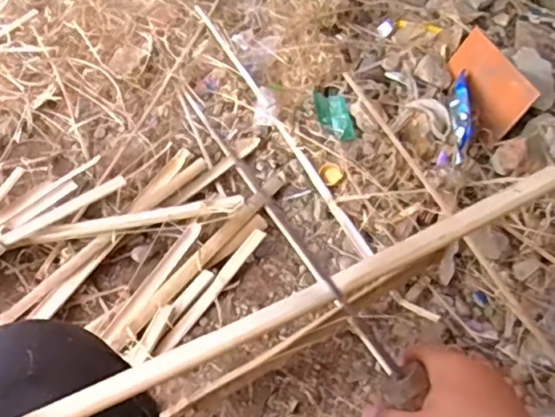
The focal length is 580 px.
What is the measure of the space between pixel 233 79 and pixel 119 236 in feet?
1.277

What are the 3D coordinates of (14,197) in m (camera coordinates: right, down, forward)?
(-0.458, -0.019, 1.013)

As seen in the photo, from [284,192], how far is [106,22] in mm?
550

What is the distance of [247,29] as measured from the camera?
1.186 m

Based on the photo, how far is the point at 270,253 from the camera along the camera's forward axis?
952 millimetres

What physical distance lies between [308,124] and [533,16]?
0.630 meters

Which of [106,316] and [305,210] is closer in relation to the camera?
[106,316]

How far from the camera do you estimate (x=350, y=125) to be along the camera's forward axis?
104.9cm

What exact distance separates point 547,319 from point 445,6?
0.740 m

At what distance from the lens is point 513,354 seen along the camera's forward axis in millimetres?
838

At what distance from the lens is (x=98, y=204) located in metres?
0.977

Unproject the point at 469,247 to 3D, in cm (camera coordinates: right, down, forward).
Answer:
(29.9, 6.1, 90.9)

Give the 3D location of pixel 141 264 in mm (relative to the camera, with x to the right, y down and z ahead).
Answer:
(-216, 89, 926)

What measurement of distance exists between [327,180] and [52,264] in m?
0.470

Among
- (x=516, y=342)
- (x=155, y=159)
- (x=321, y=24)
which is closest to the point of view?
(x=516, y=342)

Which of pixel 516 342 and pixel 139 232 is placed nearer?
pixel 516 342

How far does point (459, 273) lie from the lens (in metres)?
0.912

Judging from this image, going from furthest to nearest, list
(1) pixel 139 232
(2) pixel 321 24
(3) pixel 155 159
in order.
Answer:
1. (2) pixel 321 24
2. (3) pixel 155 159
3. (1) pixel 139 232

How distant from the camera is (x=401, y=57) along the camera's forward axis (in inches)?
44.53

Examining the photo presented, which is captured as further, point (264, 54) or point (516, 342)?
point (264, 54)

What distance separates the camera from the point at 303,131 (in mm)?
1044

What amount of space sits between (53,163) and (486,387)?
917mm

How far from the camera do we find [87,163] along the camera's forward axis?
1062 millimetres
